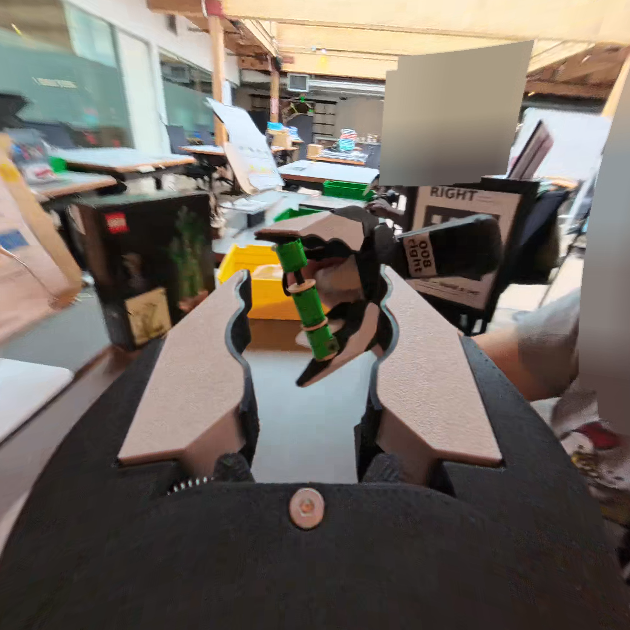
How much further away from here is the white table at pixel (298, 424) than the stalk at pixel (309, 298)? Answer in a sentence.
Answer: Compared with the stalk at pixel (309, 298), the white table at pixel (298, 424) is farther from the lens by 26.6 cm.
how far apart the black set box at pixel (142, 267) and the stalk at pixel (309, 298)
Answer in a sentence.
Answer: The distance of the black set box at pixel (142, 267) from the stalk at pixel (309, 298) is about 39.4 cm.
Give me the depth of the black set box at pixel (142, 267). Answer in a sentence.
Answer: The black set box at pixel (142, 267) appears at a camera distance of 46.8 cm.
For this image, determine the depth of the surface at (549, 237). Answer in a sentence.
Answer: From the look of it, the surface at (549, 237) is 108.0 cm from the camera.
